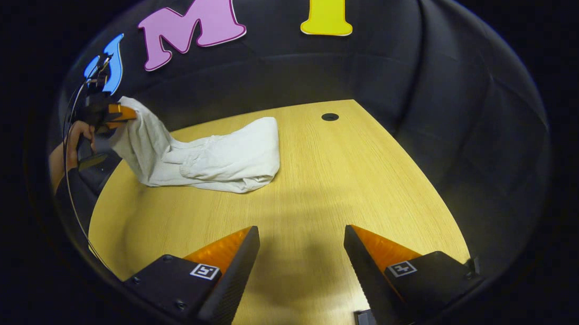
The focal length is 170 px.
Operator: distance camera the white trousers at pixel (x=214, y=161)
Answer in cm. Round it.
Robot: Approximately 38 cm.
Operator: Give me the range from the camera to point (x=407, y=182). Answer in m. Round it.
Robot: Point (x=407, y=182) sits about 0.28 m away.
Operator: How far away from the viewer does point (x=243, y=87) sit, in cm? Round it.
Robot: 51 cm, roughly.
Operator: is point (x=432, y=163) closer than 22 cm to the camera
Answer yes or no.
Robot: No.
